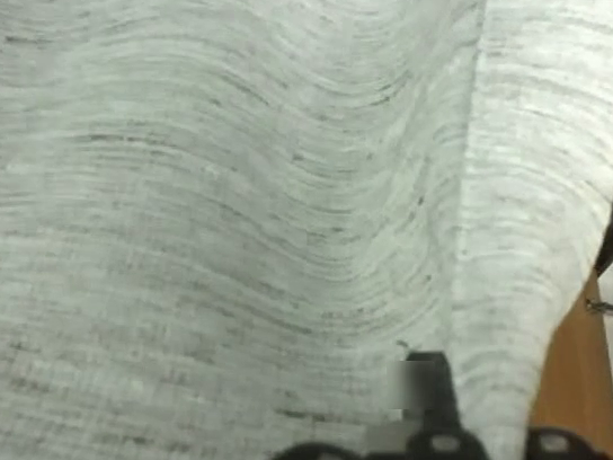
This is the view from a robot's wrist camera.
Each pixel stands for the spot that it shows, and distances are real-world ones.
What distance separates the point at (463, 457) from the point at (415, 380)?
0.033 m
For the point at (463, 457) and the point at (415, 380), which is farther from the camera?
the point at (415, 380)
what depth is the point at (434, 412) at
0.139 m
Determine whether the point at (565, 438) is located at a distance greater than 0.05 m from the camera. Yes or no?
yes
If you measured straight from the point at (565, 438) to the point at (434, 412) with a ruler, what would you get?
0.022 m
